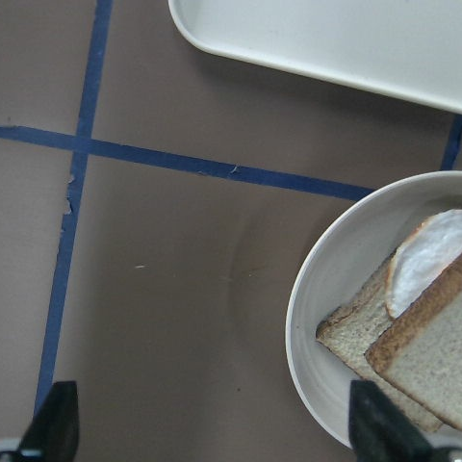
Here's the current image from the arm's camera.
Which word, right or left, makes 'the bread located at <427, 353> is not to the ___ of the gripper' true from the camera's view?
Answer:
left
If the robot was trying to centre the fried egg located at <447, 233>, did its aim overshoot to the right?
Answer:
no
